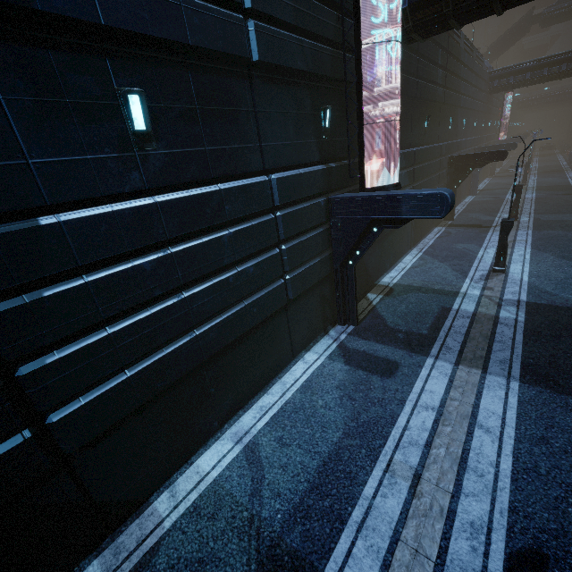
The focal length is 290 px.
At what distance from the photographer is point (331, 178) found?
9.48m

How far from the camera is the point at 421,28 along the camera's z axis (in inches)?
438

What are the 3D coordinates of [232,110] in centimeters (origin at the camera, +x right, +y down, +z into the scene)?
(-118, -390, 635)

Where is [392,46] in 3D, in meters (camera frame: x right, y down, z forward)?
(4.34, -9.72, 11.63)

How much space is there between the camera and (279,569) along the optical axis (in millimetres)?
4773

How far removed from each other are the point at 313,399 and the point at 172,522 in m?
4.11

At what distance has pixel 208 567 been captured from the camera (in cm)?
492

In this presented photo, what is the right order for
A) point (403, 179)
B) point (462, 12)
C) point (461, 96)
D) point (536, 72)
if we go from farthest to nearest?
point (536, 72), point (461, 96), point (403, 179), point (462, 12)

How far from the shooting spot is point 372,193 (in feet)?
28.6

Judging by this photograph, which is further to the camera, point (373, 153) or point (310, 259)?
point (373, 153)

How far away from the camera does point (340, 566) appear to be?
4.71m

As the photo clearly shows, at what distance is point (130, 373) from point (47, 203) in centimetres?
305

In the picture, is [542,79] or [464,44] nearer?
[464,44]

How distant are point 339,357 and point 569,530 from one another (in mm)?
5901

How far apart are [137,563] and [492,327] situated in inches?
453

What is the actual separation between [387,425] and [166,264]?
6264mm

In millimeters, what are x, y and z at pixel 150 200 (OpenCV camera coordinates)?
(-2400, -1513, 5070)

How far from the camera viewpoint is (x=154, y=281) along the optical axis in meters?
5.30

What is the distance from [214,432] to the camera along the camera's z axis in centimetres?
733

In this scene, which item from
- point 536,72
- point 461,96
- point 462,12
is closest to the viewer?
point 462,12

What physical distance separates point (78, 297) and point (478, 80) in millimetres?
36366

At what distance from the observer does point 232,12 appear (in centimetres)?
584
